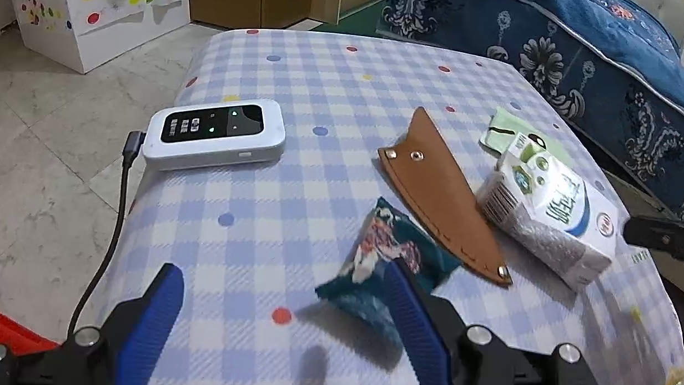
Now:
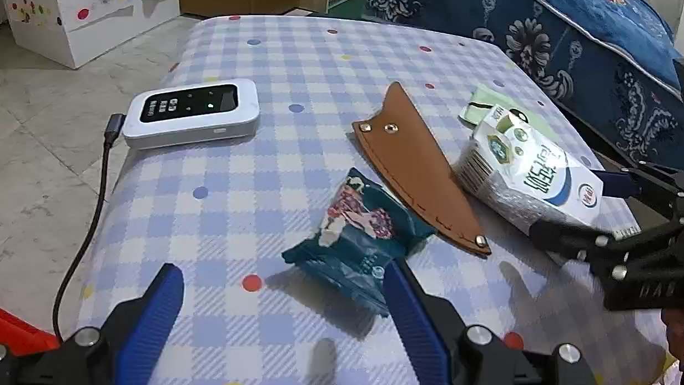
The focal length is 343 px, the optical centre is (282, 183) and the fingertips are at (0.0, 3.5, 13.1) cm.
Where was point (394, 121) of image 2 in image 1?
[420, 148]
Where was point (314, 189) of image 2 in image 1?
[341, 218]
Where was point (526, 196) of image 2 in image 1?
[548, 227]
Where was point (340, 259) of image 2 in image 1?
[372, 294]
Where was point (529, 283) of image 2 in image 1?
[547, 312]
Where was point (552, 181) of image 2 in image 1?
[572, 211]
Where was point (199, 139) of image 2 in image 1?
[222, 162]
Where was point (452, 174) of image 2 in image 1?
[477, 204]
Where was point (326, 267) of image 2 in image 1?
[359, 303]
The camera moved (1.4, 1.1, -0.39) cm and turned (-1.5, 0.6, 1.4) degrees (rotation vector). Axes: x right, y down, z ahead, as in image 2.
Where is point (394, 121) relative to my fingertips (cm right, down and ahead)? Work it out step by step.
In image 1: (420, 148)
Lens distortion: too large to triangulate
Depth: about 22.5 cm
Right of the camera: about 7.7 cm
Down from the camera: about -4.3 cm
Offset = (right, down, depth) - fingertips = (7.7, -4.3, 22.5) - (0.0, 3.5, 13.1) = (7.7, -7.8, 9.4) cm
Would the fingertips close on that exact spot? no
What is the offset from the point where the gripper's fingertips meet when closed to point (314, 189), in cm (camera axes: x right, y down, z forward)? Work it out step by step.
In image 1: (341, 218)
Lens distortion: small
Without the rotation = (341, 218) rotated by (1.5, -0.6, -1.4) degrees = (338, 207)
Parallax in x = 338 - 314 = 24 px
Pixels from centre = 338 - 282 = 56 px
Depth = (focal length * move right - pixels from centre * move ahead) / parallax = (343 * 1.4 - 56 * (-0.39)) / 24 = (480.2 - (-21.84)) / 24 = 502.04 / 24 = 20.9 cm
Right of the camera = (x - centre x) * depth / focal length = (314 - 282) * 20.9 / 343 = 1.9 cm
Down from the camera = (y - centre y) * depth / focal length = (189 - 183) * 20.9 / 343 = 0.4 cm
Offset = (right, down, depth) - fingertips = (1.9, 0.4, 20.9) - (0.0, 3.5, 13.1) = (1.9, -3.1, 7.8) cm
Would the fingertips close on that exact spot? no
